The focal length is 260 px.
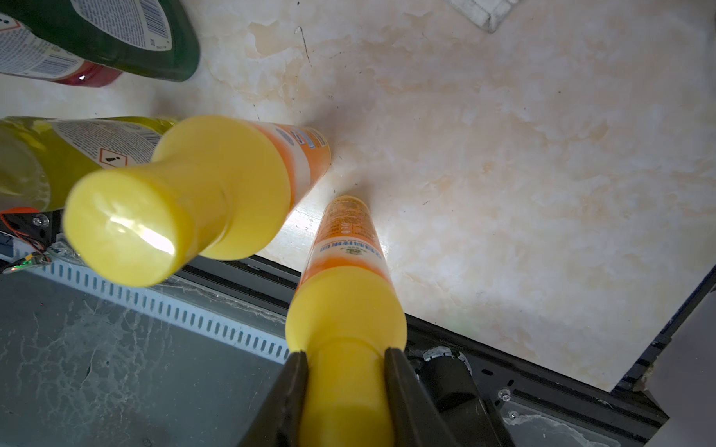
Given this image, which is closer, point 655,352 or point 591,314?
point 591,314

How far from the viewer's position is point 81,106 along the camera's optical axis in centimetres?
27.2

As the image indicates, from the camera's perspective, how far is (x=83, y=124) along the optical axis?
189mm

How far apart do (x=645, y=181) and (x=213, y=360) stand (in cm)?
56.4

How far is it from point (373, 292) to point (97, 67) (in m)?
0.328

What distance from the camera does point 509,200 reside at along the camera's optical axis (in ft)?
0.999

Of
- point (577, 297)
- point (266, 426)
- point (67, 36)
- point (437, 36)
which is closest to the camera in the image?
point (266, 426)

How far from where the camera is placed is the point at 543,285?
0.335m

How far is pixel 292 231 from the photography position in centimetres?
31.4

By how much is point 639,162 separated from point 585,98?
9.3 centimetres

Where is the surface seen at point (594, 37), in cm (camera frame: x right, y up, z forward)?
(22.9, 16.8, 26.0)

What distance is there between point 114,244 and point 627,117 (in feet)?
1.361

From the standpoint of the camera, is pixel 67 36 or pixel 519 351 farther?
pixel 519 351

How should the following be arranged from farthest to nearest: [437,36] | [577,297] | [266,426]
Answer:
1. [577,297]
2. [437,36]
3. [266,426]

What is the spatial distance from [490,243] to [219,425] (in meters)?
0.457

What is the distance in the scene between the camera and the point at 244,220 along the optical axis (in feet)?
0.294

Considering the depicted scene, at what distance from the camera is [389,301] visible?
0.120m

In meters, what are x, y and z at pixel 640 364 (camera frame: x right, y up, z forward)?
(0.389, -0.181, 0.387)

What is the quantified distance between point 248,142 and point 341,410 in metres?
0.086

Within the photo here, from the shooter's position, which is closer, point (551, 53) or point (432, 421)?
point (432, 421)

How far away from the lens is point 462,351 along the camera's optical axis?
13.82 inches

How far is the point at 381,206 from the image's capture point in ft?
1.003

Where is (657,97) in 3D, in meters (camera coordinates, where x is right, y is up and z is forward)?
(0.302, 0.119, 0.276)
